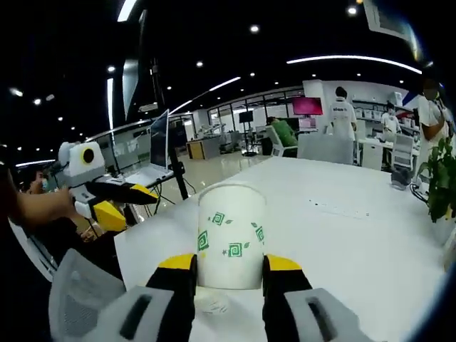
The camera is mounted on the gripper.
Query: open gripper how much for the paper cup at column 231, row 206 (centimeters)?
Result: Roughly 5.1 centimetres
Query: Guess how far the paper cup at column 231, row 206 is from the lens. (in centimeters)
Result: Roughly 11.3 centimetres
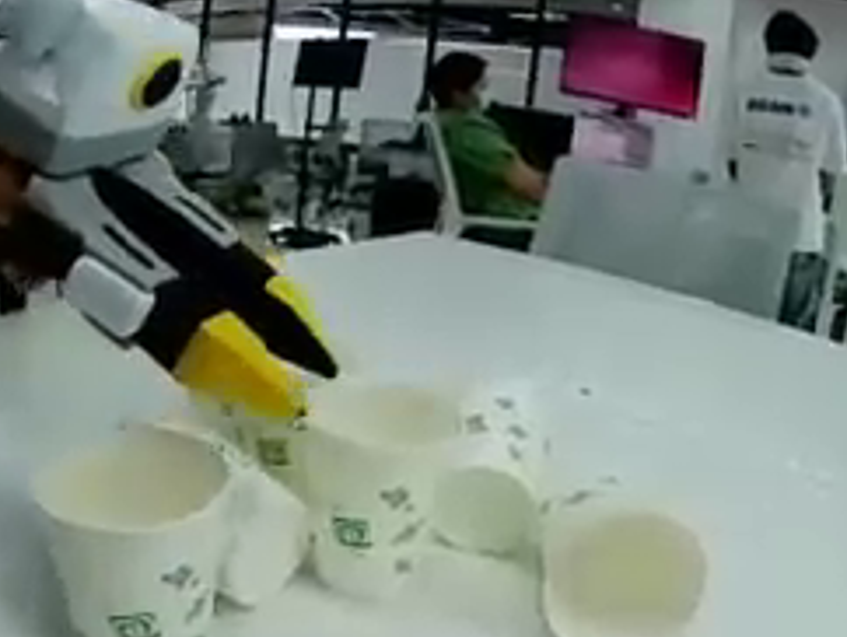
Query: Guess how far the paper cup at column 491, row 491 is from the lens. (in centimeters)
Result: Roughly 35.3 centimetres
